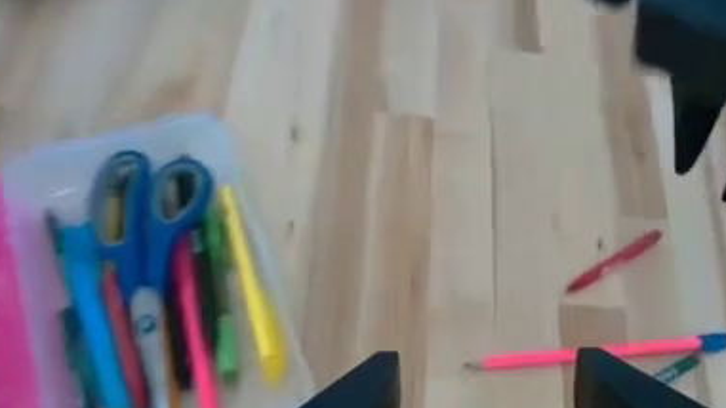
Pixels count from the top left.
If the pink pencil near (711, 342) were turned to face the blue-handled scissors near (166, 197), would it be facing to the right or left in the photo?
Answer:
left
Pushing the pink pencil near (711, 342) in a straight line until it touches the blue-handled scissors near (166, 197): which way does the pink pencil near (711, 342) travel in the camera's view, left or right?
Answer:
left
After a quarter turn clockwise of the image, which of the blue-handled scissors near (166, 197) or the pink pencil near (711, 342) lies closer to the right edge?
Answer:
the blue-handled scissors
